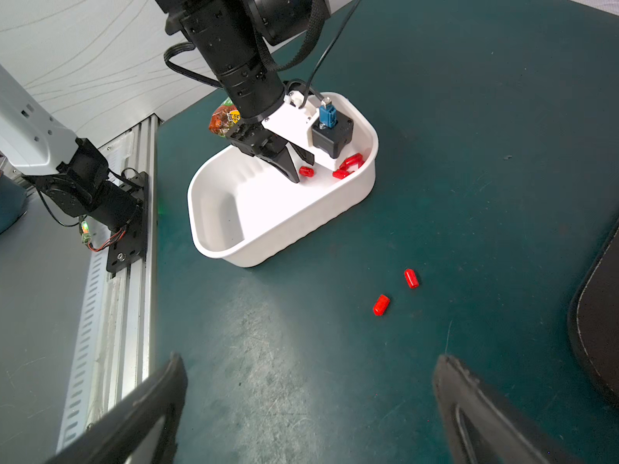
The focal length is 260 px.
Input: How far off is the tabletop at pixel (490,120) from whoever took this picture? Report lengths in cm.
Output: about 34.9 centimeters
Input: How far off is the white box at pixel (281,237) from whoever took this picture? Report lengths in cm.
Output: about 31.8 centimeters
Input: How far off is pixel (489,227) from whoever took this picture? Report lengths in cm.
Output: about 28.5 centimeters
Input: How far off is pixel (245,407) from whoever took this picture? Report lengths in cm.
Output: about 27.4 centimeters
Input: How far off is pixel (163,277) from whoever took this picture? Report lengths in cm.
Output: about 39.7 centimeters
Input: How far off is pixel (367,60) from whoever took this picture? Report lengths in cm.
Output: about 50.0 centimeters
